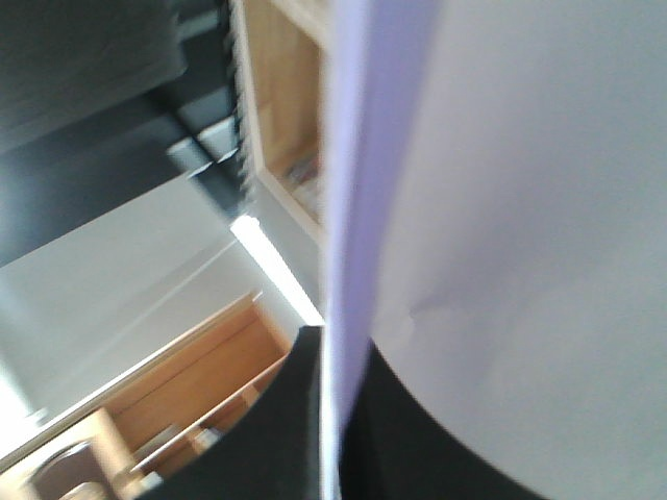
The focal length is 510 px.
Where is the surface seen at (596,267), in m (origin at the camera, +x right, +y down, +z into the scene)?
(0.185, 0.024, 0.360)

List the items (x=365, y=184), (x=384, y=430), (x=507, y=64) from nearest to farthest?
(x=384, y=430), (x=365, y=184), (x=507, y=64)

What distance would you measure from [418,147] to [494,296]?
0.150 meters

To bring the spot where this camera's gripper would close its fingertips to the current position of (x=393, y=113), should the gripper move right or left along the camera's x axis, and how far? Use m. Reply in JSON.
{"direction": "right", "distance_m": 0.042}

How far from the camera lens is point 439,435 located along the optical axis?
7.6cm

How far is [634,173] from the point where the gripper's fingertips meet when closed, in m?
0.268

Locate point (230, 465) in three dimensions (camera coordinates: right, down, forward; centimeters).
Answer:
(-1.2, 2.9, 6.5)

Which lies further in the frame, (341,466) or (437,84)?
(437,84)

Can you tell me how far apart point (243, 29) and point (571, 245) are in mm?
782

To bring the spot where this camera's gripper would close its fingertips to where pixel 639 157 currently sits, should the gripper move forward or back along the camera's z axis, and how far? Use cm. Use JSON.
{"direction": "forward", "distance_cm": 18.1}

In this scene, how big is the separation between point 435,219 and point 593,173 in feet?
0.543

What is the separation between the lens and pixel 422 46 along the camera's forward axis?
35.6cm

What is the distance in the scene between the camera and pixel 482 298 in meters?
0.475

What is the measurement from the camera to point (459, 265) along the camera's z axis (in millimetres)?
480

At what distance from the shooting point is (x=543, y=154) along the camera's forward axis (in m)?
0.351

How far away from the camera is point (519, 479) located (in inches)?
20.31

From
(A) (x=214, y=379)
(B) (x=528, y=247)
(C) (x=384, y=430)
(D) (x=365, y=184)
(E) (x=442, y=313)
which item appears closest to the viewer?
(C) (x=384, y=430)

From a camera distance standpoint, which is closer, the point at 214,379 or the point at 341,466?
the point at 341,466

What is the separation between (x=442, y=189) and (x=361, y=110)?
21.8 centimetres

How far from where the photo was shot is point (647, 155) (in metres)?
0.298

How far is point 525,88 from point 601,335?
0.193 metres

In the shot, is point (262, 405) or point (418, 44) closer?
point (262, 405)

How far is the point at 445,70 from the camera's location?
0.379 meters

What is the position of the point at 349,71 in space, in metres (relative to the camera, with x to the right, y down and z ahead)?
(0.009, -0.070, 0.224)

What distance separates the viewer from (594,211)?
33.9cm

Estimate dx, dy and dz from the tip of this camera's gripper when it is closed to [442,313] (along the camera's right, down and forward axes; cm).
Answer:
(11.5, 5.2, 40.7)

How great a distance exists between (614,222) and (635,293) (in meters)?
0.055
